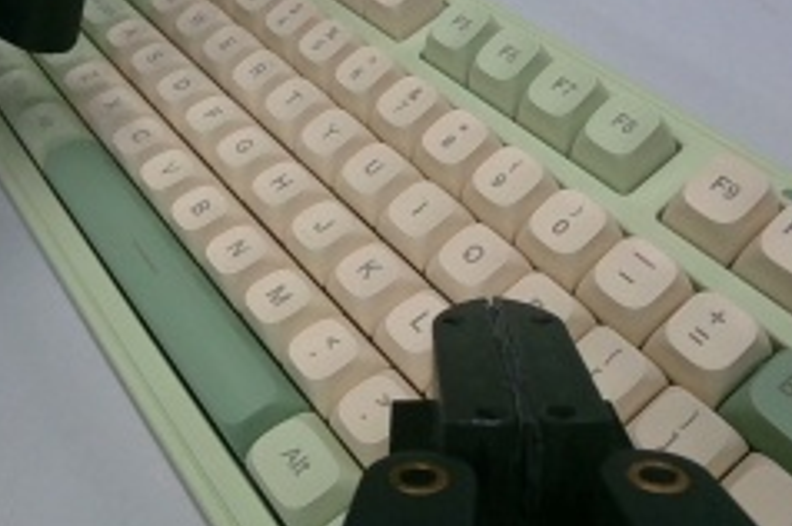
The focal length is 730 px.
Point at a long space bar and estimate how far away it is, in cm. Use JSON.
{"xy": [241, 387], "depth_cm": 15.3}
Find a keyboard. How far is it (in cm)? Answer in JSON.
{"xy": [314, 154], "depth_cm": 18.6}
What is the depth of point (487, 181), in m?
0.17
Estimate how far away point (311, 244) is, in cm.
16.8
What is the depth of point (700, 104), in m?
0.22
